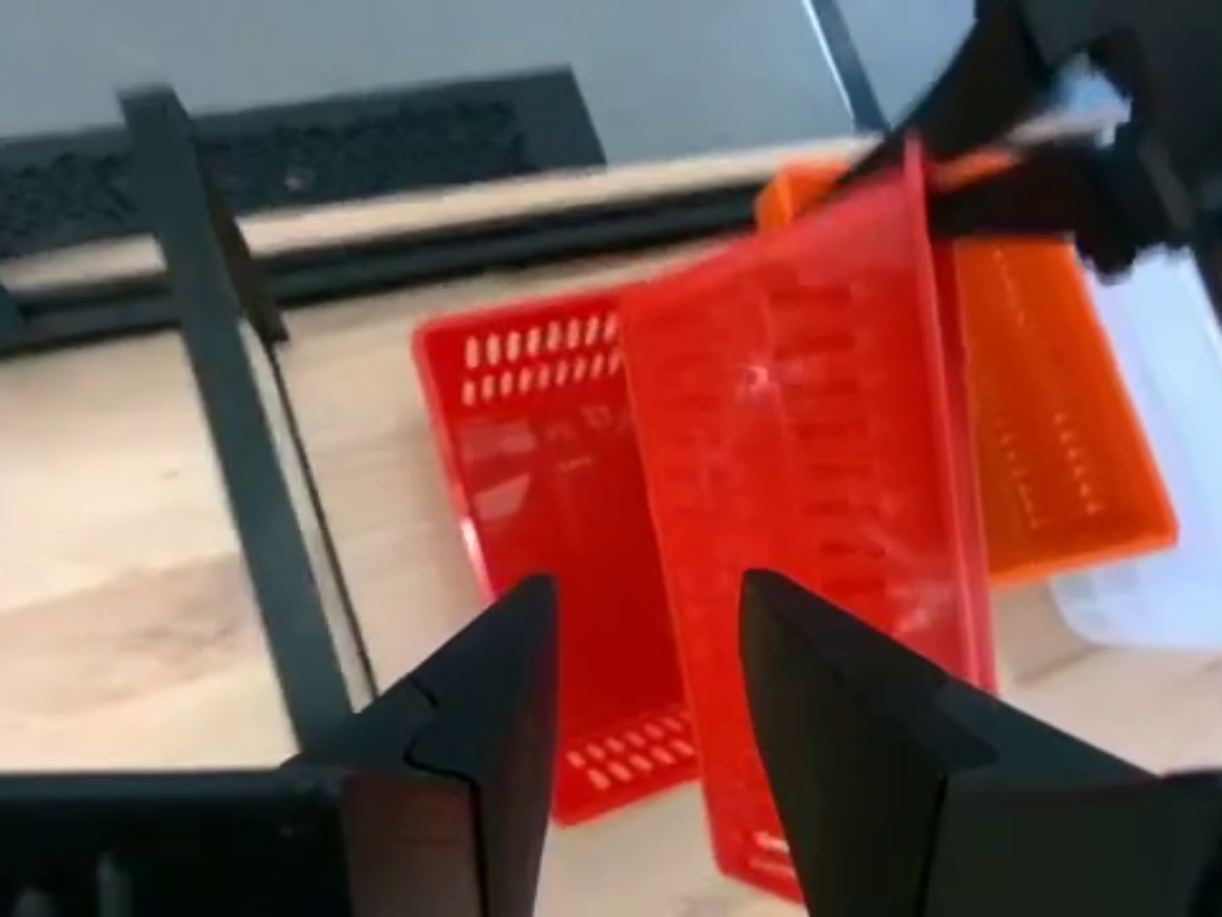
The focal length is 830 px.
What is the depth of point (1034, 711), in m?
0.381
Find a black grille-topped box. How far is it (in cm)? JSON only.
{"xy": [31, 189], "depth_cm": 61.8}
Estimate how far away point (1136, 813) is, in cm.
4.1
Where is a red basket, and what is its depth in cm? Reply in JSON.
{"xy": [518, 360], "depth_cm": 28.8}
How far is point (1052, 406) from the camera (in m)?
0.309
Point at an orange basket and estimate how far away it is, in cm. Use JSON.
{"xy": [1070, 487], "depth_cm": 30.5}
